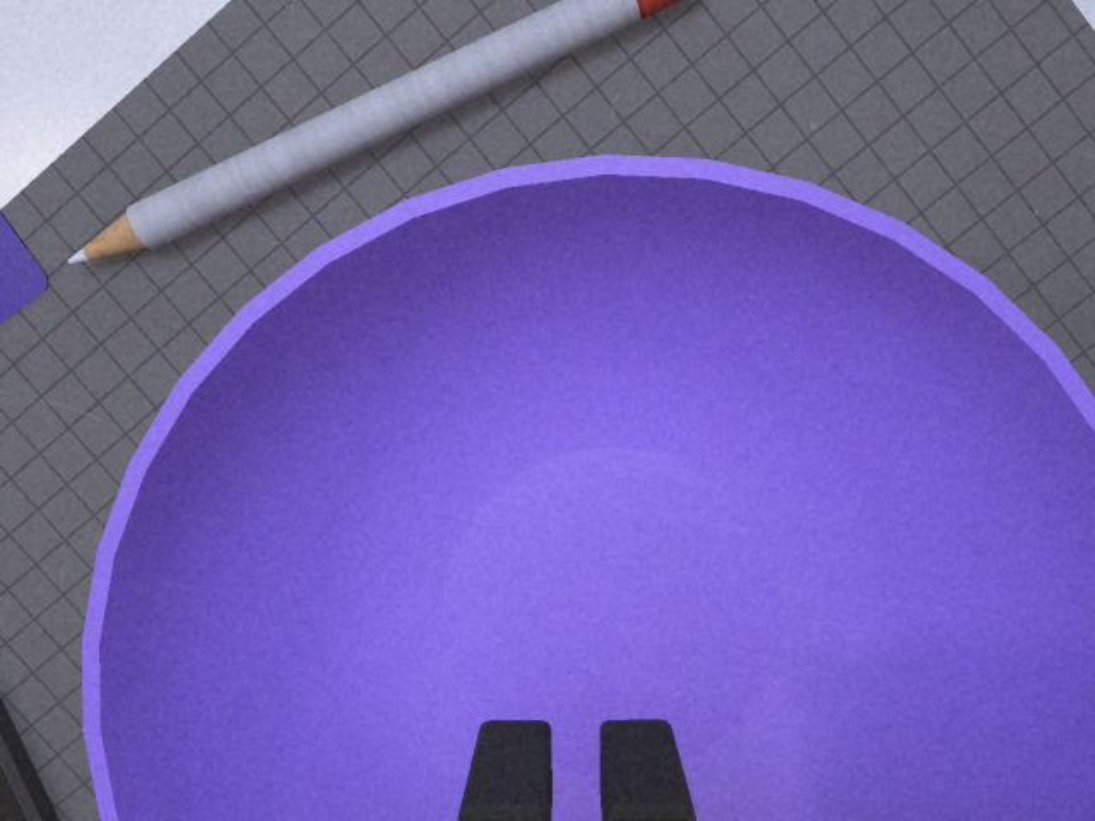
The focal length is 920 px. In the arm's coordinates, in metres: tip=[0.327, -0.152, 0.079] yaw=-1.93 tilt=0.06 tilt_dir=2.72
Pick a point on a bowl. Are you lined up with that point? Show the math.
Bowl: pixel (608, 519)
Spot straight below the gripper: (574, 586)
Gap right in the picture ≈ 0.007 m
Gap up in the picture ≈ 0.015 m
Picture right, in the arm's axes = (cos(yaw), sin(yaw)) = (cos(-1.93), sin(-1.93)) = (-0.352, -0.936)
Picture up, in the arm's axes = (-sin(yaw), cos(yaw)) = (0.936, -0.352)
Move = gap right × picture right + gap up × picture up = 0.007 × (-0.352, -0.936) + 0.015 × (0.936, -0.352) = (0.012, -0.012) m
Goal = tip + move = (0.327, -0.152) + (0.012, -0.012) = (0.339, -0.164) m
Length of the move = √(0.012² + (-0.012)²) = 0.017 m
Lined up (within 0.02 m)? 0.017 < 0.02, so yes
